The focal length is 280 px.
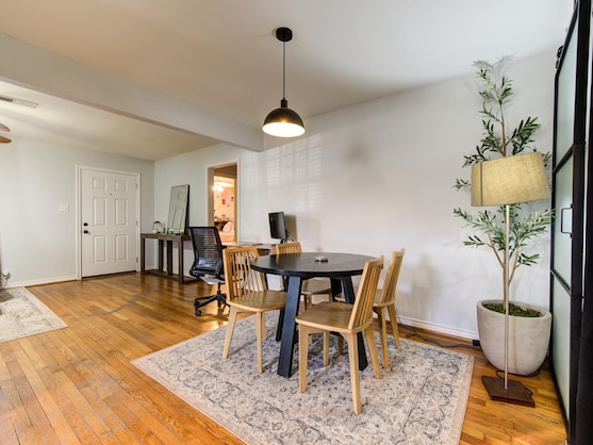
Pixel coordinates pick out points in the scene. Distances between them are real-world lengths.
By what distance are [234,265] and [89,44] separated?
2073mm

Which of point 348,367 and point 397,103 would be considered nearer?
point 348,367

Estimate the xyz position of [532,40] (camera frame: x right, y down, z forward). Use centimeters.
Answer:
(182, -140, 207)

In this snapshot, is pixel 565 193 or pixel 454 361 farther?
pixel 454 361

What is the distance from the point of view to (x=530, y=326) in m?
1.83

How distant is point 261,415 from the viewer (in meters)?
1.57

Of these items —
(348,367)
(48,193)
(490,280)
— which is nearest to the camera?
(348,367)

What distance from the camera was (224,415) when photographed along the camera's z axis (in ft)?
5.19

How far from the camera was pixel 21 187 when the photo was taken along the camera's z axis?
185 inches

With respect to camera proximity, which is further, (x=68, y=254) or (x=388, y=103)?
(x=68, y=254)

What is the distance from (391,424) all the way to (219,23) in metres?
2.75

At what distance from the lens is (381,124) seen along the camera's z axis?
10.1 ft

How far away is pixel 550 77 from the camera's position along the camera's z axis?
218 cm

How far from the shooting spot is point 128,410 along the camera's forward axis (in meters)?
1.64

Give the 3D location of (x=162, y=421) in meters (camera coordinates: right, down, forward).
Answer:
(-0.74, 1.10, 1.56)

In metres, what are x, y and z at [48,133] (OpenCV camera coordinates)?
(-3.81, -1.37, 4.44)

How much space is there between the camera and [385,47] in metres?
2.20

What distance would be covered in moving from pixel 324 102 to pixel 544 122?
209 cm

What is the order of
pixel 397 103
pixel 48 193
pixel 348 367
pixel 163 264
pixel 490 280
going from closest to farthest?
pixel 348 367
pixel 490 280
pixel 397 103
pixel 48 193
pixel 163 264

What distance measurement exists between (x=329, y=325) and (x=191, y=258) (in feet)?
14.7

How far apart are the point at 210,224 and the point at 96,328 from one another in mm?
2581

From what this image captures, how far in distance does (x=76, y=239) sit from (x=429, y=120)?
6.13 metres

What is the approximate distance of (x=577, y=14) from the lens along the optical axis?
1477 millimetres
